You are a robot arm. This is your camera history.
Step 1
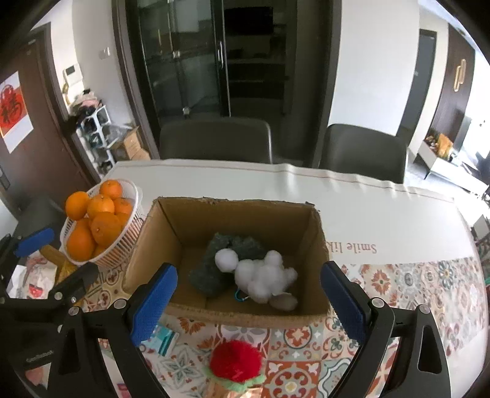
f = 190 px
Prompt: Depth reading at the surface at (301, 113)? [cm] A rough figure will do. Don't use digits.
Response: One hundred thirty-four centimetres.

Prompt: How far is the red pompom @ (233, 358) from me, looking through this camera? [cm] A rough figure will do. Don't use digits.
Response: Nineteen centimetres.

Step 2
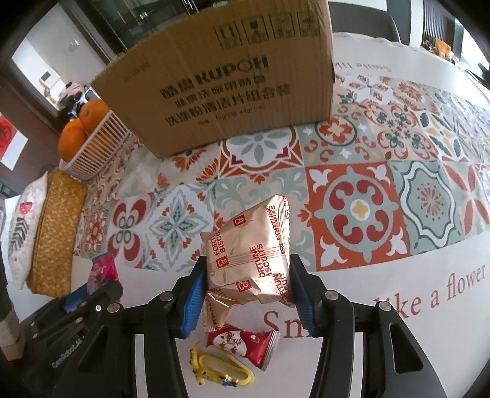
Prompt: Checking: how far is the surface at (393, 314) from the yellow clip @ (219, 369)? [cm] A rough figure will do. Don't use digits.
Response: Fifteen centimetres.

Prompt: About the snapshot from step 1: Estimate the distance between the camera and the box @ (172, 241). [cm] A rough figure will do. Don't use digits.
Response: Thirty-one centimetres.

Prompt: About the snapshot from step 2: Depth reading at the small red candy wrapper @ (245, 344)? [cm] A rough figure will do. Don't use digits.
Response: Twelve centimetres.

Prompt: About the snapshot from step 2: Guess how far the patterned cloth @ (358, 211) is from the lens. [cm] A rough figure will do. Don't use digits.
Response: Fifteen centimetres.

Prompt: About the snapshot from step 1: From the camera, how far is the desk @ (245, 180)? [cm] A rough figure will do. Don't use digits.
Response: Fifty centimetres.

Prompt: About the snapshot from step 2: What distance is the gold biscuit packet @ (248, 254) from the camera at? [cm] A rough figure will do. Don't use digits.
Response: Ten centimetres.

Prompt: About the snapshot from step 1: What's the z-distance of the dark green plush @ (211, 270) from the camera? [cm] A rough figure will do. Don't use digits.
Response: Twenty-eight centimetres.

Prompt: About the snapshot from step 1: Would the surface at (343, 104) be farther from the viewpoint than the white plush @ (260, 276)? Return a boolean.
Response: True

